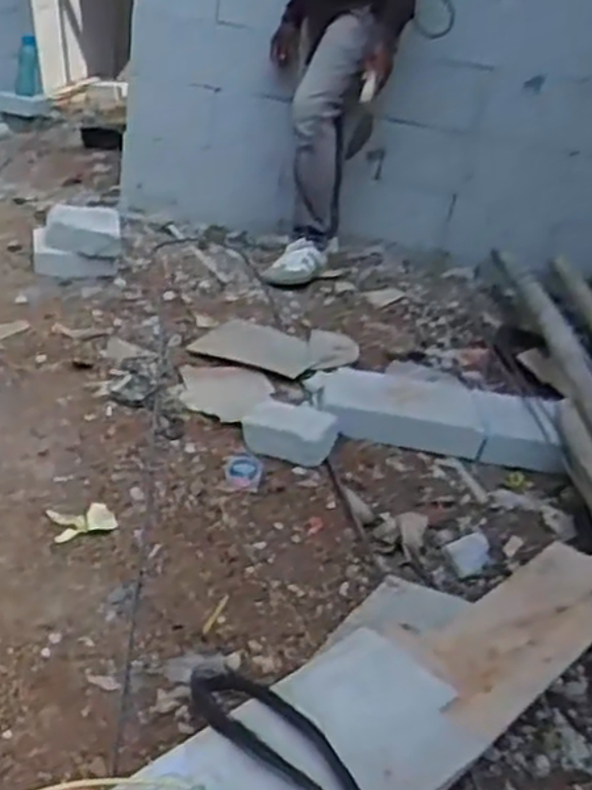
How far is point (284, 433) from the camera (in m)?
1.718
